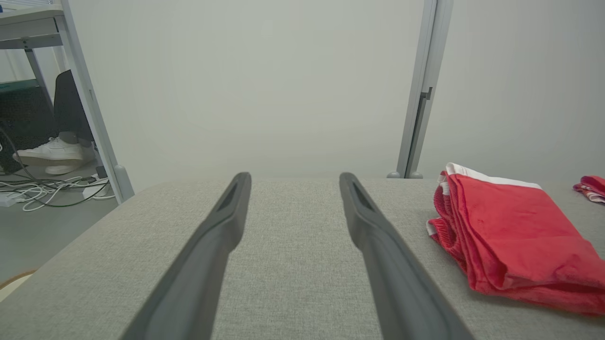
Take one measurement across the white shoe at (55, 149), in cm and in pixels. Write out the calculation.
Actual size ≈ 17.3 cm
Opposite edges: (55, 165), (56, 137)
Size in pixels = √((56 − 55)² + (165 − 137)²) = 28 px
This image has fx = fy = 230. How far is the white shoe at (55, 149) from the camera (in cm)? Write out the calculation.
Depth = focal length × actual size ÷ size in pixels = 230 × 17.3 ÷ 28 = 142.1 cm
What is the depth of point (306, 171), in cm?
78.9
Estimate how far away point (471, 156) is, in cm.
72.2
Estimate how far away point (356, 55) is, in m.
0.628
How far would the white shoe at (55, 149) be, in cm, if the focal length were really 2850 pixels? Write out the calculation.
Depth = focal length × actual size ÷ size in pixels = 2850 × 17.3 ÷ 28 = 1760.9 cm
